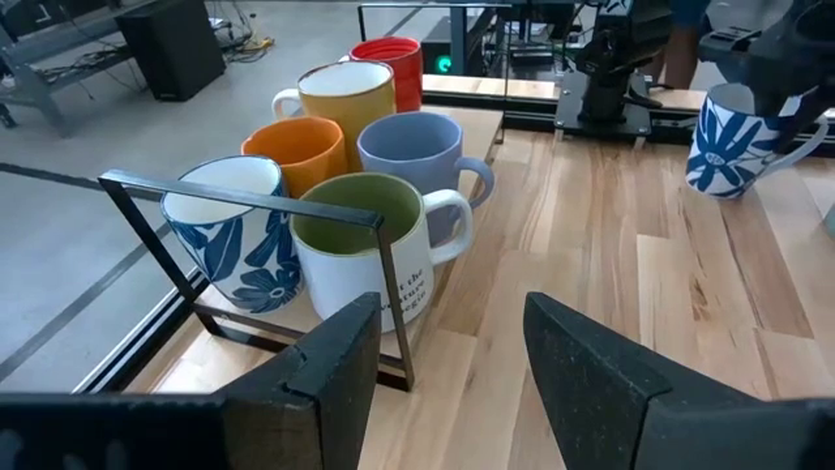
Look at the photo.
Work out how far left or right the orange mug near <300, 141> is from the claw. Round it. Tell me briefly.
About 12 cm left.

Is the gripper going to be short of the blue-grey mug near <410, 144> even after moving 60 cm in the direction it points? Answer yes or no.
no

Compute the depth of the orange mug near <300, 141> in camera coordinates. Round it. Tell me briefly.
I'd say 39 cm.

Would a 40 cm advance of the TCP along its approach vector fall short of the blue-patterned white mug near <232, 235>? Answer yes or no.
no

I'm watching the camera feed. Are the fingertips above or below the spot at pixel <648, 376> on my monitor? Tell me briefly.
The fingertips appear above the spot at pixel <648, 376> in the photo.

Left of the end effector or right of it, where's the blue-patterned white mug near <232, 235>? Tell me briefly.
I'm going with left.

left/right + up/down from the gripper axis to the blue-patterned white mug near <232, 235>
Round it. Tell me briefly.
Shift 14 cm left and 4 cm down.

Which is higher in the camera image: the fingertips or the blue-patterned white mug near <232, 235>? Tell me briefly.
The blue-patterned white mug near <232, 235> is higher in the camera image.

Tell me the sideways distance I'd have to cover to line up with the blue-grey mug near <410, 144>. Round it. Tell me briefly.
Approximately 2 cm left.

